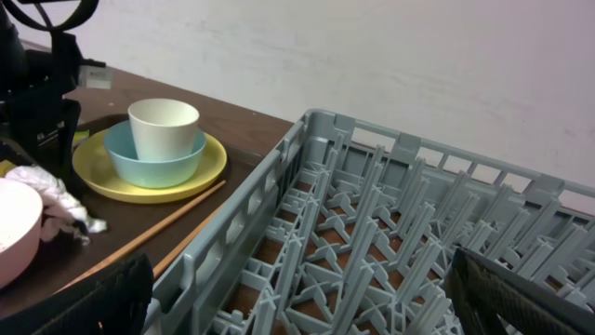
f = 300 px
**Question:** How far must the arm move sideways so the gripper is aligned with the small white cup?
(A) 6.4 inches left
(B) 6.4 inches right
**Answer:** (A)

**Question:** Would a 6 inches advance of the TCP along its approach vector fall short of the small white cup?
(A) No
(B) Yes
**Answer:** (B)

**Question:** What's the distance from the claw tips to the chopstick at (135, 246)?
(A) 9.8 inches
(B) 6.9 inches
(C) 14.1 inches
**Answer:** (A)

**Question:** How far should I advance the hand so its fingertips are level with the light blue bowl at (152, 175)?
(A) 6.2 inches
(B) 4.1 inches
(C) 9.3 inches
(D) 2.8 inches
**Answer:** (C)

